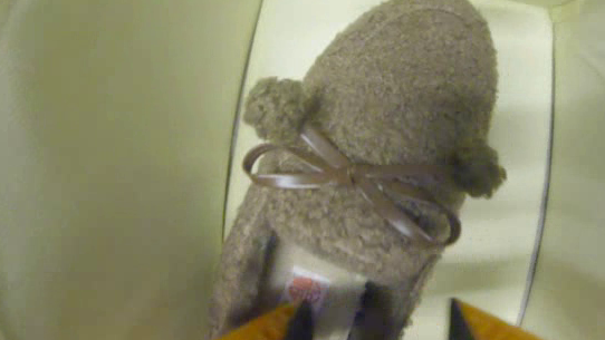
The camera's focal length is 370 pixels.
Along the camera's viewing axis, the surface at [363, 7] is 7.7 in out.
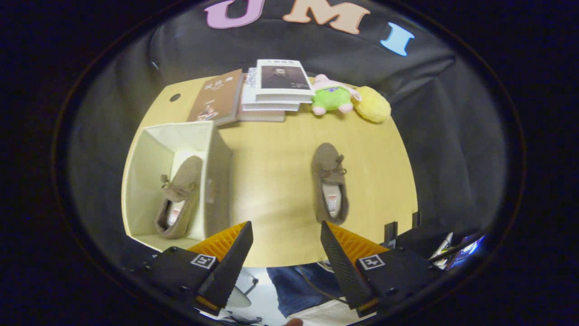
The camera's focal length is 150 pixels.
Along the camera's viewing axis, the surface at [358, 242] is 3.7 in out.
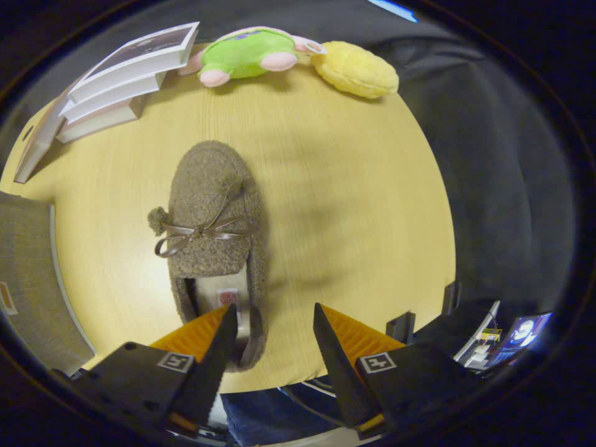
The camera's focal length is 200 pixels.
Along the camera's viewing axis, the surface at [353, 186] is 10.6 in out.
